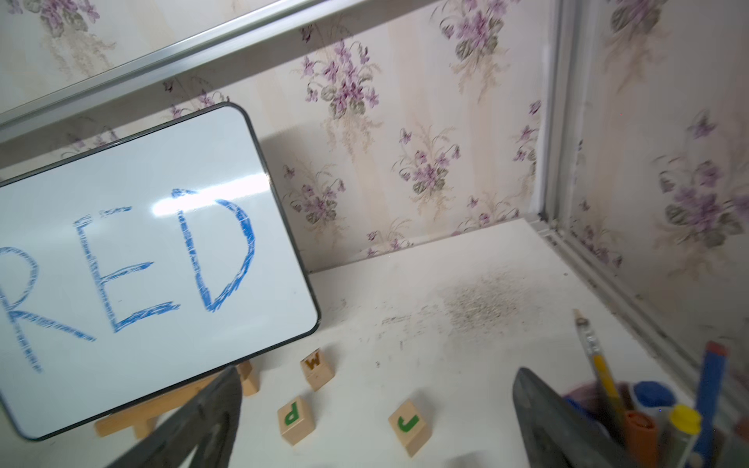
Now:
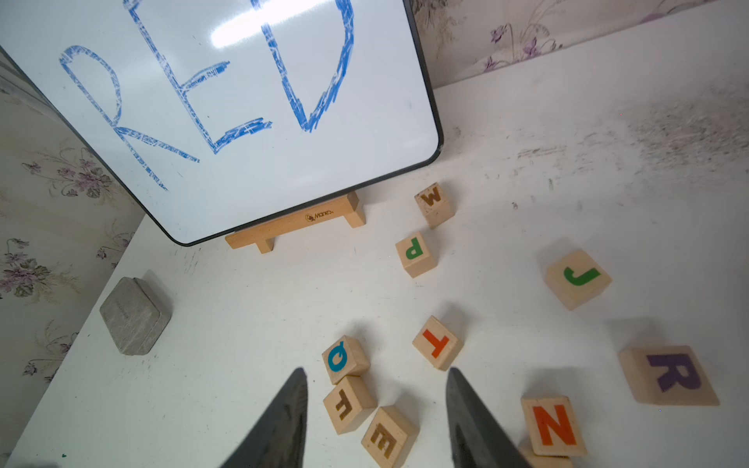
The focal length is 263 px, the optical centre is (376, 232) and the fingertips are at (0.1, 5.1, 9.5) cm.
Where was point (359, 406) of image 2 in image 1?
out of view
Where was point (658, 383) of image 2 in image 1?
out of view
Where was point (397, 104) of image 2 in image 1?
[285, 292]
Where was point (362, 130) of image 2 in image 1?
[257, 310]
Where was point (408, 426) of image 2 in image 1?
out of view
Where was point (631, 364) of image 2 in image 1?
out of view
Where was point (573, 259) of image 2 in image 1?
[404, 409]
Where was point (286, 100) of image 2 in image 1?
[196, 289]
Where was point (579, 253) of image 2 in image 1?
[407, 403]
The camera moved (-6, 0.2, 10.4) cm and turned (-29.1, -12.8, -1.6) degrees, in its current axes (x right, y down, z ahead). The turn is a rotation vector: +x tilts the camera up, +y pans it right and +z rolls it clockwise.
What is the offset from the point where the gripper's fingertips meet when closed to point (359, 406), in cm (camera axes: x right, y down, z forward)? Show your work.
In image 1: out of view, so can't triangulate
Depth ≈ 22.1 cm
Right of the camera ≈ -1.5 cm
Down from the camera ≈ 13.6 cm
Offset = (right, down, depth) − fingertips = (-1.5, 13.6, 22.1) − (0.1, 5.1, 9.5) = (-1.6, 8.5, 12.6) cm
Between the fingers? no
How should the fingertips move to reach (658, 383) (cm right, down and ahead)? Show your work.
In image 1: out of view, so can't triangulate
Depth ≈ 15.7 cm
Right of the camera ≈ 16.9 cm
Down from the camera ≈ 8.5 cm
Offset = (right, down, depth) − fingertips = (16.9, 8.5, 15.7) − (0.1, 5.1, 9.5) = (16.8, 3.4, 6.2) cm
Between the fingers? no
